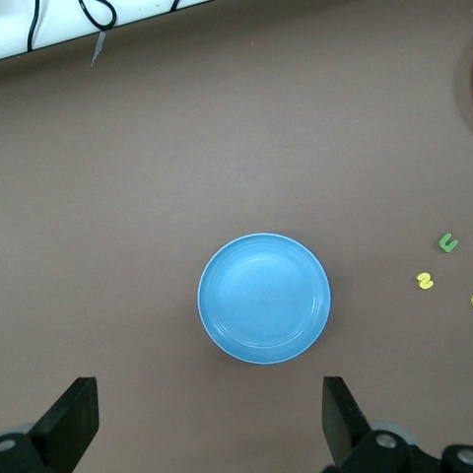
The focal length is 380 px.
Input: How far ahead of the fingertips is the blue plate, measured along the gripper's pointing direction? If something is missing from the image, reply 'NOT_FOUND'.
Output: 41.9 centimetres
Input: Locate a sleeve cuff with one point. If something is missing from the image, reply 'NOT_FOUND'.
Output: NOT_FOUND
